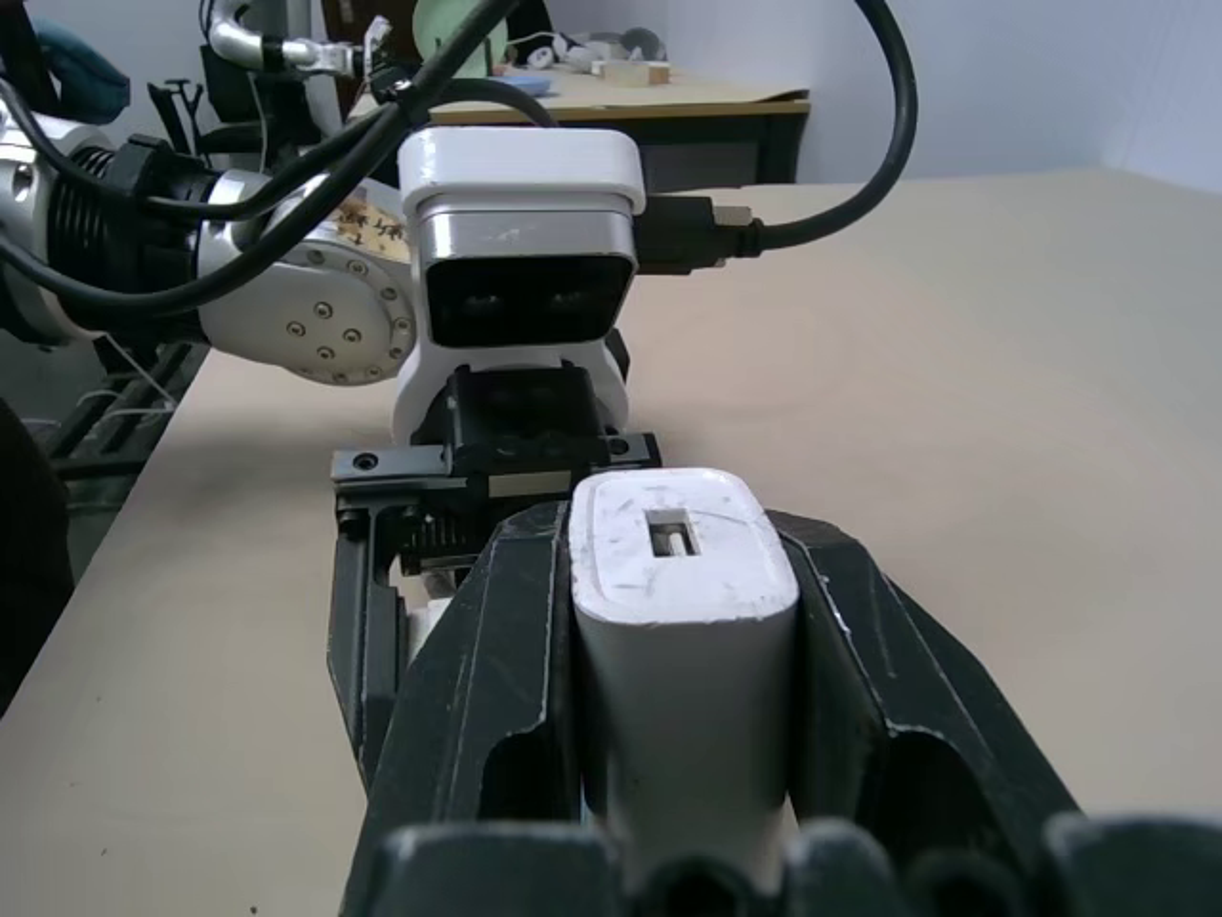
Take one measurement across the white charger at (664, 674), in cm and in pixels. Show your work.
Real size ≈ 1.9 cm
Endpoints: (588, 678), (792, 670)
Size in the image = √((792 − 588)² + (678 − 670)²) = 204 px
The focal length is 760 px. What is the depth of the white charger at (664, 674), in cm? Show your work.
Depth = focal length × real size / size in the image = 760 × 1.9 / 204 = 7.1 cm
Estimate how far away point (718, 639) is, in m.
0.066
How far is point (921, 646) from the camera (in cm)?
6.4
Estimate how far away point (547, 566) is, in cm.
7.5
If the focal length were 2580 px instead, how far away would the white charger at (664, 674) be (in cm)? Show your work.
Depth = focal length × real size / size in the image = 2580 × 1.9 / 204 = 24.0 cm
